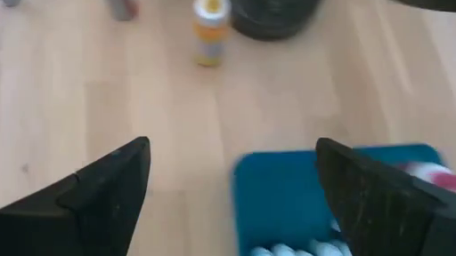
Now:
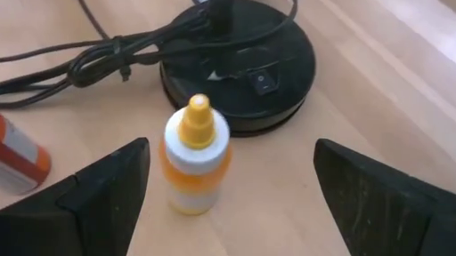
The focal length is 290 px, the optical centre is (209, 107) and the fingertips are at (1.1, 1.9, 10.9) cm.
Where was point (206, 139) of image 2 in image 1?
[216, 7]
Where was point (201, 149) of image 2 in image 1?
[213, 13]
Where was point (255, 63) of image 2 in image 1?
out of view
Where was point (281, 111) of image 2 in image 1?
[280, 28]
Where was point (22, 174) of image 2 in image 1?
[125, 7]
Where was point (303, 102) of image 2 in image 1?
[298, 29]
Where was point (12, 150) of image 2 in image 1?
out of view
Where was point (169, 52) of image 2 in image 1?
out of view
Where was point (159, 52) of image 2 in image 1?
out of view
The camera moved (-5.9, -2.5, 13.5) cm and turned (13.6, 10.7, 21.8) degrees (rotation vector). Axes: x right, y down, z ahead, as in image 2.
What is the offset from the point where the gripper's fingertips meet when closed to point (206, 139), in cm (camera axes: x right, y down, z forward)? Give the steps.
In image 1: (216, 7)
Lens distortion: small
With the camera's turn undone = (216, 7) rotated by (-13.6, -10.7, -21.8) degrees = (139, 91)
Shift in x = 139 − 206 = -67 px
Pixels from centre = 139 − 209 = -70 px
Depth = (focal length × move right − pixels from centre × move ahead) / shift = (290 × (-5.9) − (-70) × 13.5) / (-67) = (-1711 − (-945)) / (-67) = -766 / (-67) = 11.4 cm
Right of the camera = (x − centre x) × depth / focal length = (206 − 209) × 11.4 / 290 = -0.1 cm
Down from the camera = (y − centre y) × depth / focal length = (139 − 107) × 11.4 / 290 = 1.3 cm
From the fingertips = (right, down, depth) − fingertips = (-0.1, 1.3, 11.4) − (1.1, 1.9, 10.9) = (-1.2, -0.6, 0.5) cm
Would closing now pinch that exact spot? maybe
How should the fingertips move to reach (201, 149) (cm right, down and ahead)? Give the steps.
In image 1: (213, 13)
Lens distortion: small
With the camera's turn undone = (213, 13) rotated by (-13.6, -10.7, -21.8) degrees = (138, 97)
Shift in x = 138 − 201 = -63 px
Pixels from centre = 138 − 209 = -71 px
Depth = (focal length × move right − pixels from centre × move ahead) / shift = (290 × (-5.9) − (-71) × 13.5) / (-63) = (-1711 − (-958.5)) / (-63) = -752.5 / (-63) = 11.9 cm
Right of the camera = (x − centre x) × depth / focal length = (201 − 209) × 11.9 / 290 = -0.3 cm
Down from the camera = (y − centre y) × depth / focal length = (149 − 107) × 11.9 / 290 = 1.7 cm
From the fingertips = (right, down, depth) − fingertips = (-0.3, 1.7, 11.9) − (1.1, 1.9, 10.9) = (-1.4, -0.2, 1.0) cm
Would closing now pinch that exact spot? maybe
